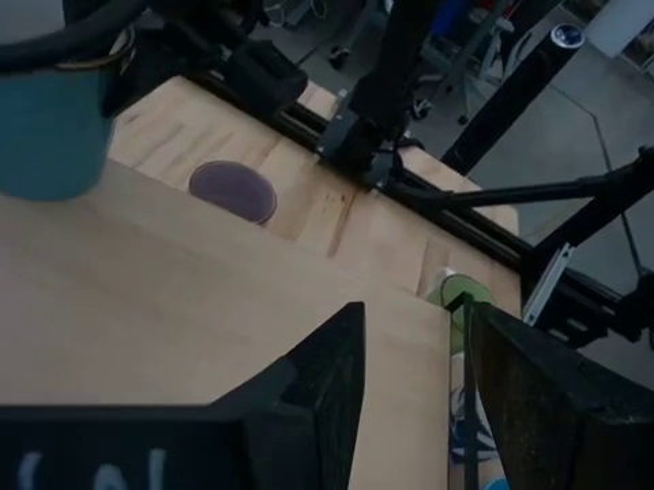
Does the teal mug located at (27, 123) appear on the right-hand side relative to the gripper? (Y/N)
N
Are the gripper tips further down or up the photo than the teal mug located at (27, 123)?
down
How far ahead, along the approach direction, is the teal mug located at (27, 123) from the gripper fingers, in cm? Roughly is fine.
15
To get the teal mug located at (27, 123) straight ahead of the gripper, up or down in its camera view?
up
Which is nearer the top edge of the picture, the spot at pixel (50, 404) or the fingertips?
the fingertips
